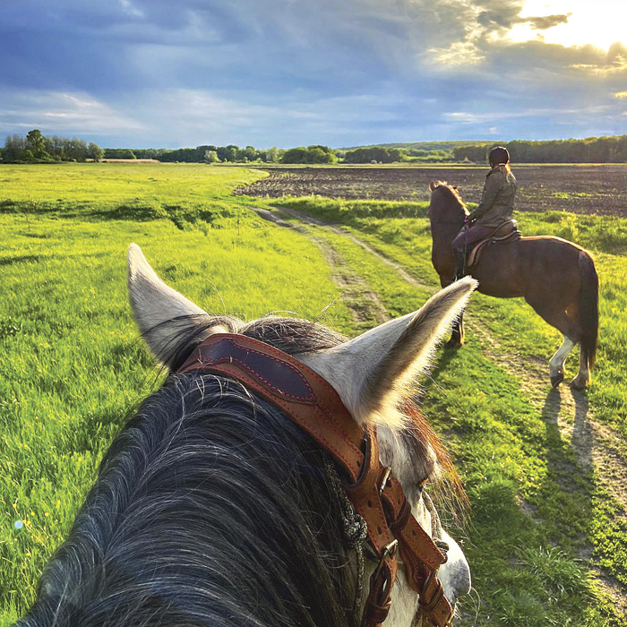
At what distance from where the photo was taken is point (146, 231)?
14.3 meters

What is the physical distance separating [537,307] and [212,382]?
20.6 feet

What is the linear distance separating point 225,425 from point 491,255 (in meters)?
6.58

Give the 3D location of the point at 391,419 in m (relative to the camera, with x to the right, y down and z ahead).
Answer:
(0.19, 0.26, 0.99)

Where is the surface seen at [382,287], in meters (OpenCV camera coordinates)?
(1.71, -0.66, 10.22)

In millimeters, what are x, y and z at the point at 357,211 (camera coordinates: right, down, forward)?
(2513, -5762, 23234)

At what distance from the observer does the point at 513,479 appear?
408cm

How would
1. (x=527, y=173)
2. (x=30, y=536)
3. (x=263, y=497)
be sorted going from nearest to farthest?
1. (x=263, y=497)
2. (x=30, y=536)
3. (x=527, y=173)

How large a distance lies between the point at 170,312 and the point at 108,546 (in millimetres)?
848

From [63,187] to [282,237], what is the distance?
2375 cm

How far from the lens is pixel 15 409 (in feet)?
11.5

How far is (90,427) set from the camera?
135 inches

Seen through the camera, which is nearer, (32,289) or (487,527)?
(487,527)

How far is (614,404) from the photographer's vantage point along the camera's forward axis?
533 centimetres

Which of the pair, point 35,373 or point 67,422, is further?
point 35,373

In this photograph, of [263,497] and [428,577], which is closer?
[263,497]

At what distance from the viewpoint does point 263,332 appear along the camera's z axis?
3.73ft

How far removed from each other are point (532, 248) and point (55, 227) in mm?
15409

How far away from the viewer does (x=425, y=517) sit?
4.40ft

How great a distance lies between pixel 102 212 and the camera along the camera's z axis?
18734mm

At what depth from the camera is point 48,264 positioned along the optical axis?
8930mm

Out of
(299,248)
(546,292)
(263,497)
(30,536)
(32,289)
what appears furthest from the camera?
(299,248)

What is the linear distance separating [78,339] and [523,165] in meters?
90.9
